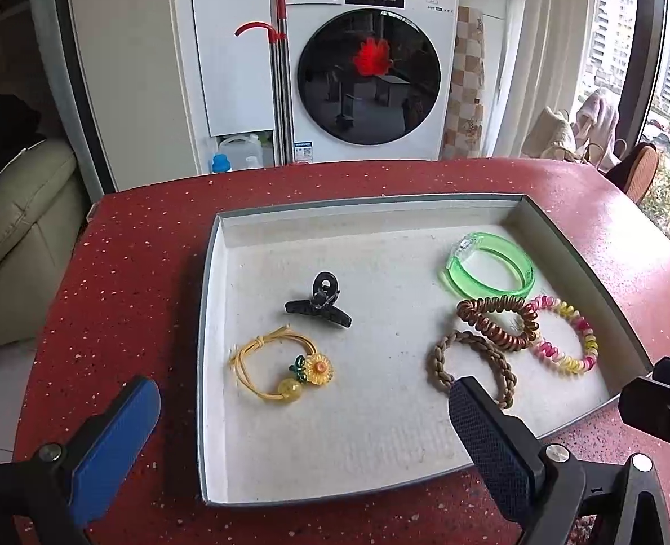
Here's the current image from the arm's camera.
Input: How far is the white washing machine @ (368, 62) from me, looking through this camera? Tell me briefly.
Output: Close to 39.1 inches.
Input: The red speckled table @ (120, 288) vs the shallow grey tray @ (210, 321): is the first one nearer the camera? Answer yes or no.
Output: no
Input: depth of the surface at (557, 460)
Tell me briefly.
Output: Depth: 2.5 inches.
